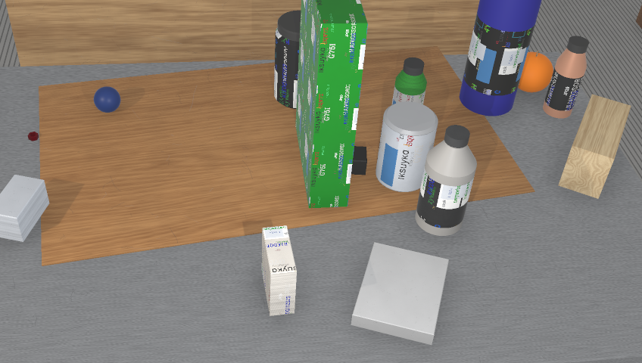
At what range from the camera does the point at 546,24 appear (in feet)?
9.110

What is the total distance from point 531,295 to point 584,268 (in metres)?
0.093

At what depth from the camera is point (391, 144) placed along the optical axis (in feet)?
3.521

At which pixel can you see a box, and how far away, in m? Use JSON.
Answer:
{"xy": [278, 270], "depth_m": 0.902}

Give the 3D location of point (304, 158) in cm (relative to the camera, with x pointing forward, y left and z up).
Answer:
(111.2, 2.3, 3.2)

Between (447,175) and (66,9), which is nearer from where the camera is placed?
(447,175)

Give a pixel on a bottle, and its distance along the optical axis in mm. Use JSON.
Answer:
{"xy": [446, 184], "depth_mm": 1002}

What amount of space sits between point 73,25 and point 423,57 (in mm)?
689

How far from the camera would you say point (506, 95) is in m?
1.247

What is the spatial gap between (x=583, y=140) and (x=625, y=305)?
0.804 feet

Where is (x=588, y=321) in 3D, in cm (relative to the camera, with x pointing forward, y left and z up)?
(97.2, -32.7, -17.1)

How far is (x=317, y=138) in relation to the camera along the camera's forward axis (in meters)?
1.005

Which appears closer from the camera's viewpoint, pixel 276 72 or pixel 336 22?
pixel 336 22

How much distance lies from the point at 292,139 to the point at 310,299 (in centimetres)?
30.6

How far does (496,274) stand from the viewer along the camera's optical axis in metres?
1.020

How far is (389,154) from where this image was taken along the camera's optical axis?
1.085 m

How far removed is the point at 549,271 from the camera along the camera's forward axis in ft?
3.380

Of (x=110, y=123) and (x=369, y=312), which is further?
(x=110, y=123)

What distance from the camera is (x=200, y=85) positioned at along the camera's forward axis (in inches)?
50.61
